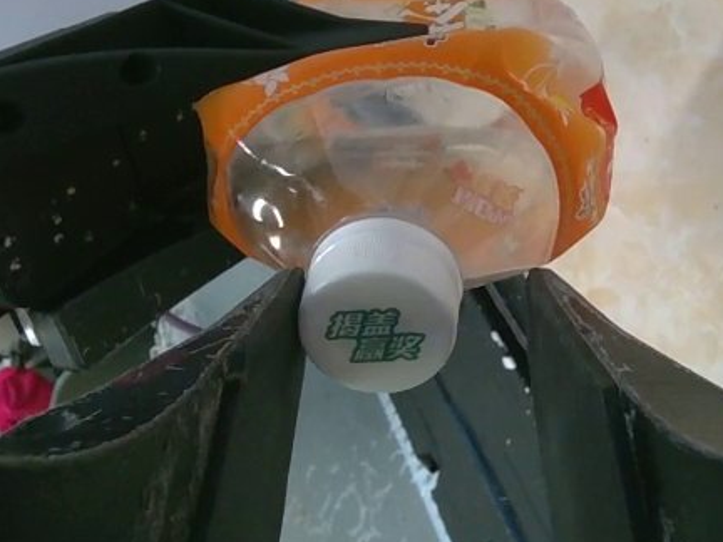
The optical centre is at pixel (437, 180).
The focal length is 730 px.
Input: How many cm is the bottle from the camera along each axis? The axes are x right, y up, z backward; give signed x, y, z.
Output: -0.6, 0.7, -16.4
